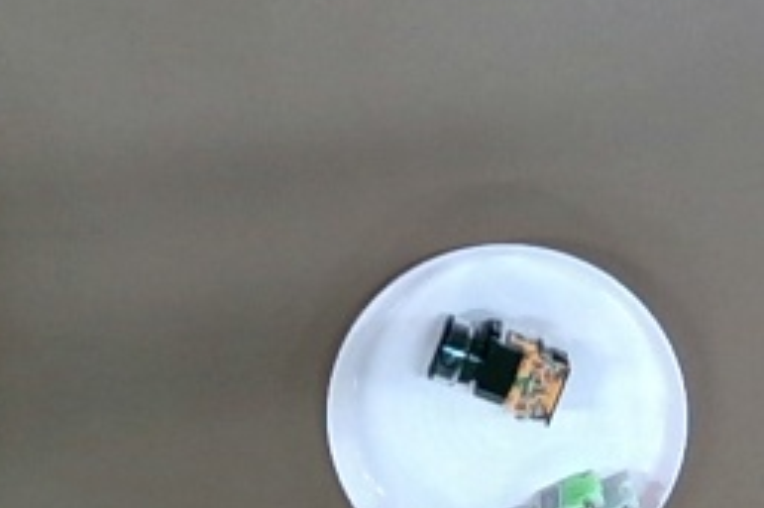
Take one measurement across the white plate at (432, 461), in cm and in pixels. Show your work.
Physical size ≈ 18.4 cm
Opposite edges: (328, 417), (685, 417)
Size in pixels = 685 − 328 = 357 px
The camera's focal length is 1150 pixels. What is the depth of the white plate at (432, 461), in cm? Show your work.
Distance = focal length × physical size / size in pixels = 1150 × 18.4 / 357 = 59.3 cm
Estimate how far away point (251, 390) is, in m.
0.602
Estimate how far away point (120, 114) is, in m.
0.585
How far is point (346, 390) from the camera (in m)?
0.594
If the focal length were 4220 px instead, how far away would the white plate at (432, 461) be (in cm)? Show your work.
Distance = focal length × physical size / size in pixels = 4220 × 18.4 / 357 = 217.5 cm
